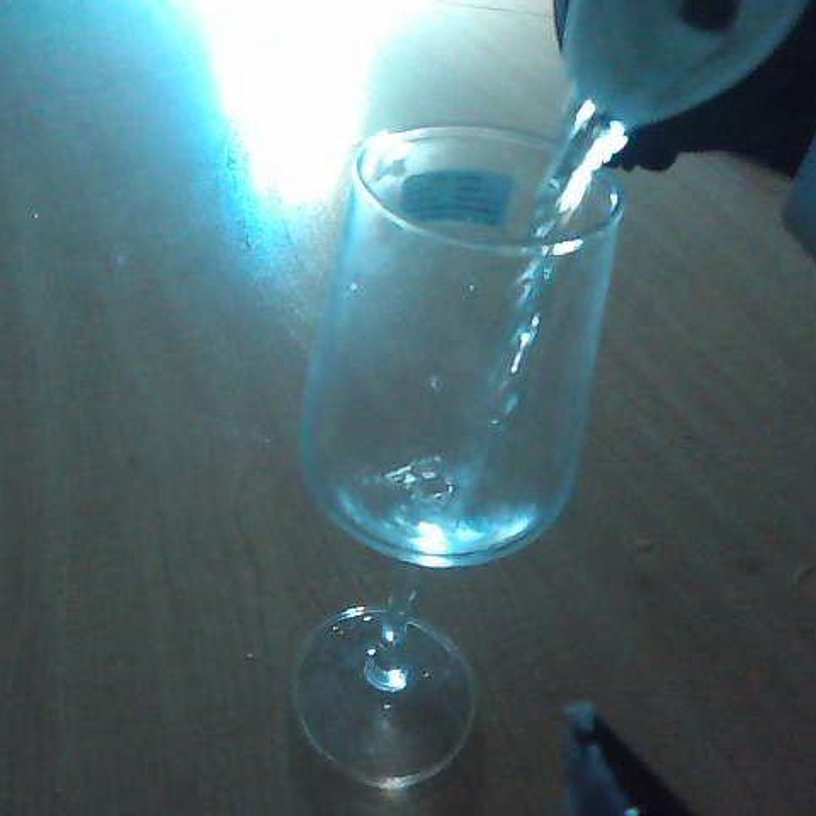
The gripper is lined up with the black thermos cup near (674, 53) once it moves 0.073 meters right and 0.067 meters up.
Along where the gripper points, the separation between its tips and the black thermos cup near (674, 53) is 0.101 meters.
